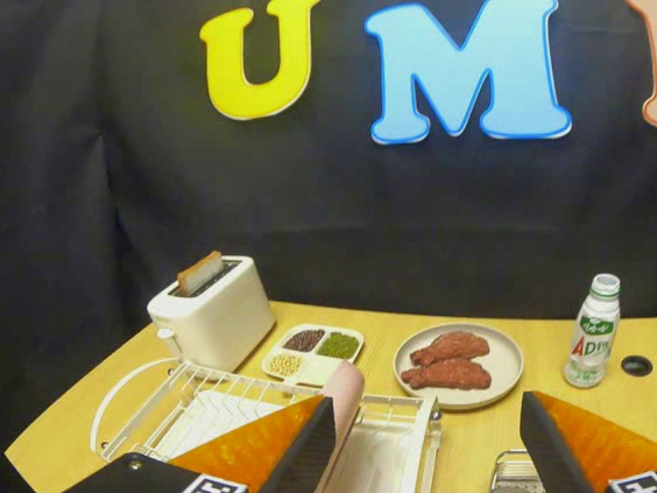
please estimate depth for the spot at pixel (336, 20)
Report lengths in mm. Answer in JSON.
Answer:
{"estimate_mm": 597}
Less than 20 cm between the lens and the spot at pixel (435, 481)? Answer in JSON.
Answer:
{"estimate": false}
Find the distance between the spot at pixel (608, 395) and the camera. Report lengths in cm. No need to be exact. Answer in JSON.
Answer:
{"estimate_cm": 38}
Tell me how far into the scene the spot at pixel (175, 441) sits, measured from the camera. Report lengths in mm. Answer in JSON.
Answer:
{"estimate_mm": 459}
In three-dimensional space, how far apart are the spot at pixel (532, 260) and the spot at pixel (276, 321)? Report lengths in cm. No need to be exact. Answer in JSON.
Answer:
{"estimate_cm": 53}
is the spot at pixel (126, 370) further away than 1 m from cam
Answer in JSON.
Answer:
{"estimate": false}
